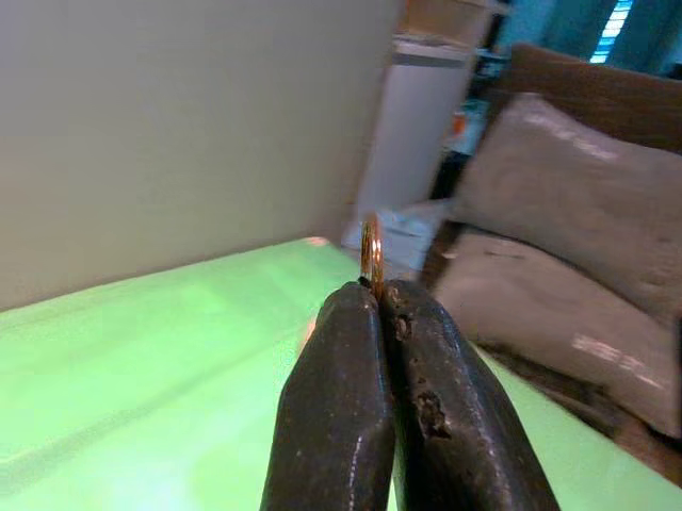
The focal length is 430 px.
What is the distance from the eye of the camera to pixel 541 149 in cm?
77.8

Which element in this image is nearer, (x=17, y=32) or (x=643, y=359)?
(x=17, y=32)

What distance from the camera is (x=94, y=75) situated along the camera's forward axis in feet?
1.137

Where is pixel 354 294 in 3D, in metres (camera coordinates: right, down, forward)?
(0.003, 0.008, 0.082)

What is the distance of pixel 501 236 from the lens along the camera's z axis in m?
0.801

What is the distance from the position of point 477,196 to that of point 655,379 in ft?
1.308

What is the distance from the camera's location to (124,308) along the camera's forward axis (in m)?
0.430

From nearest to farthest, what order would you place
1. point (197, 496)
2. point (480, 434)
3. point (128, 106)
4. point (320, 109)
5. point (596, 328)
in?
1. point (480, 434)
2. point (197, 496)
3. point (128, 106)
4. point (320, 109)
5. point (596, 328)

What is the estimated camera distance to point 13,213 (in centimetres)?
35.2

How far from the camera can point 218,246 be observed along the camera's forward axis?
52.8 cm

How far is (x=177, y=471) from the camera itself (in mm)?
300

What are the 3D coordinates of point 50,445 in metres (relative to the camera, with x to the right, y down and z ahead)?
(-0.200, 0.135, 0.296)

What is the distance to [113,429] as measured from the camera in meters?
0.317

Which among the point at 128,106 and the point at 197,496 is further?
the point at 128,106

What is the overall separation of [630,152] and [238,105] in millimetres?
705

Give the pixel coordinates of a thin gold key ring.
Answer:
(372, 252)

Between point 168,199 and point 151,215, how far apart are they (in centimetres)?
2.4

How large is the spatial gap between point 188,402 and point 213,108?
0.285 meters
